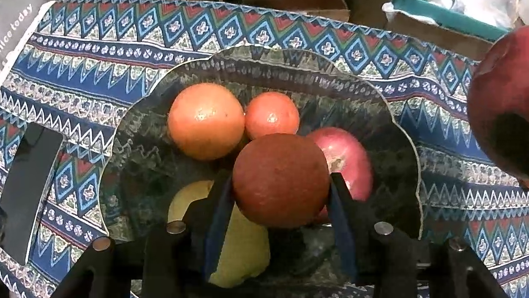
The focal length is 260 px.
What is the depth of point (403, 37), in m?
0.288
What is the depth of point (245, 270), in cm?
14.2
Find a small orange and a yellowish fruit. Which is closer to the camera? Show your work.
Small orange: at (205, 120), depth ≈ 18.7 cm
Yellowish fruit: at (245, 252), depth ≈ 14.4 cm
Compare the depths: 14.4 < 18.7
Closer: yellowish fruit
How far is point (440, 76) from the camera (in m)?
0.267
